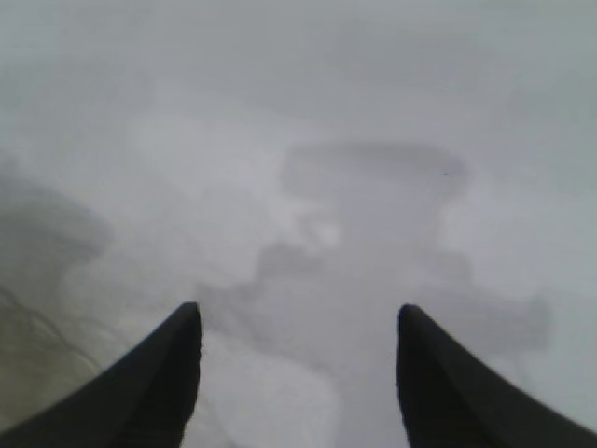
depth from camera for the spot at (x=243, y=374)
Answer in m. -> 0.232 meters.
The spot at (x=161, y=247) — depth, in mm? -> 249 millimeters.
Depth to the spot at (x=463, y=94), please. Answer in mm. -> 236 millimeters.
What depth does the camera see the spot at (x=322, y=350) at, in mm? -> 228 millimeters.
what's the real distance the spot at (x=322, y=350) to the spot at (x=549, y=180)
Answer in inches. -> 5.3 inches.
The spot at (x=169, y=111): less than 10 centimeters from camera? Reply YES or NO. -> NO.
